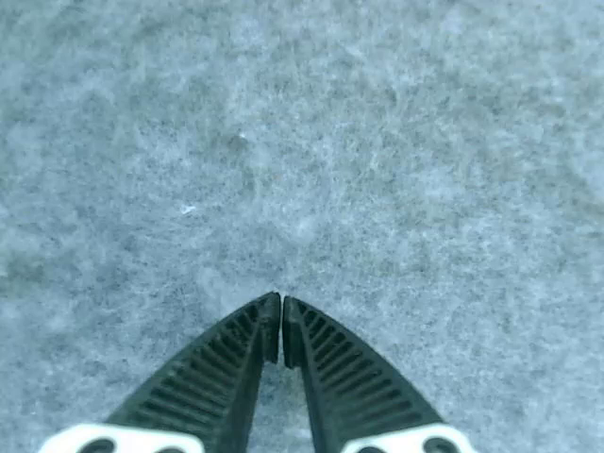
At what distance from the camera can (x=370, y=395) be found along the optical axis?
0.289ft

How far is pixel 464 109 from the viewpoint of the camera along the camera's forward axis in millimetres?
138

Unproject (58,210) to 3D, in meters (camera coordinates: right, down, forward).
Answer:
(-0.083, -0.005, 0.139)

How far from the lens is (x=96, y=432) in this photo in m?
0.07

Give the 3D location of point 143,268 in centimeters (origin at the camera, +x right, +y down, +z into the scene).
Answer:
(-5.4, 1.3, 13.5)

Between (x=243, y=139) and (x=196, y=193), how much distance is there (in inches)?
0.93

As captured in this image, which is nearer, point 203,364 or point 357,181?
point 203,364

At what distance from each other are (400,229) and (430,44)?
0.06m

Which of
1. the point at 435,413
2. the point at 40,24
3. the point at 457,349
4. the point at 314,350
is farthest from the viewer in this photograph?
the point at 40,24

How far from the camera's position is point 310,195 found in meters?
0.14

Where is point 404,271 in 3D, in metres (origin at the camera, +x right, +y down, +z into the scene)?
(0.028, 0.014, 0.132)

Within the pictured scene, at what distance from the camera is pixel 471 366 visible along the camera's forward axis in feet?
0.41

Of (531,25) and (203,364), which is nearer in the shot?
(203,364)

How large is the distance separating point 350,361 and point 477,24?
11.7 centimetres

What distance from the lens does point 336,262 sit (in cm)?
13.3

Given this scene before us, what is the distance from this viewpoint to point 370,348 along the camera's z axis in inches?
4.01

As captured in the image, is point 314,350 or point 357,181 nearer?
point 314,350

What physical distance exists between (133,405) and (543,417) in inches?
4.38

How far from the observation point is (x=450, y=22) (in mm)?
143

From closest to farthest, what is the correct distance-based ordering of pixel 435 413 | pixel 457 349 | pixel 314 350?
pixel 435 413 < pixel 314 350 < pixel 457 349

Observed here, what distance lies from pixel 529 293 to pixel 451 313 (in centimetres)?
2.4

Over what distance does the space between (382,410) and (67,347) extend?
0.335ft

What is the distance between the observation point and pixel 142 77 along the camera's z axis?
0.476 feet
